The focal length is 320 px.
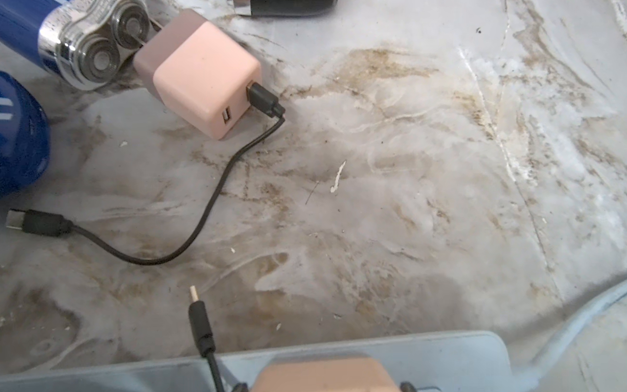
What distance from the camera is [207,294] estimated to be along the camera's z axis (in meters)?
0.148

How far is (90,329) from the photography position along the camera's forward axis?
140 mm

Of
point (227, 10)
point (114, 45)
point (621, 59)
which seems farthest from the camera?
point (621, 59)

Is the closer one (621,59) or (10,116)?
(10,116)

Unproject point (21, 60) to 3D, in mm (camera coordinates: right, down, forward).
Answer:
(-152, -65, 177)

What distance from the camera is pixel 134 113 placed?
0.569 ft

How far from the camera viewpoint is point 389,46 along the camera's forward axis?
0.670 ft

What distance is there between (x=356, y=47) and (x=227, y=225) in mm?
127

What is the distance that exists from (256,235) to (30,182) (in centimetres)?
10.2

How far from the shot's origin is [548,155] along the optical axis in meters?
0.190

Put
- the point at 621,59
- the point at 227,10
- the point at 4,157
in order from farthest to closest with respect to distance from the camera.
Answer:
the point at 621,59, the point at 227,10, the point at 4,157

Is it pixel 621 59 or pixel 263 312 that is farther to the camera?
pixel 621 59

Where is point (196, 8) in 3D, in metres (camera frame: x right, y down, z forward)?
(-0.069, -0.102, 0.199)

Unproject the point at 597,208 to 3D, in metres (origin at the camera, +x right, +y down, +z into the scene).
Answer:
(0.166, 0.007, 0.182)

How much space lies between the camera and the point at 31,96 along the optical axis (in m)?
0.159

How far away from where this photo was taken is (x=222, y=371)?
10.8 cm

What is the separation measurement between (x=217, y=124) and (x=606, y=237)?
221 millimetres

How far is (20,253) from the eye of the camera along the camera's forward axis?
147 millimetres

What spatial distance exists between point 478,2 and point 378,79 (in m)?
0.098

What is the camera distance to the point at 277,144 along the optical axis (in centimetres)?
17.6

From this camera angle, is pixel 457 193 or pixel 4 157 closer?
pixel 4 157

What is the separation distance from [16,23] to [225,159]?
102 mm

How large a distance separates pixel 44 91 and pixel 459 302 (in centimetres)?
23.4
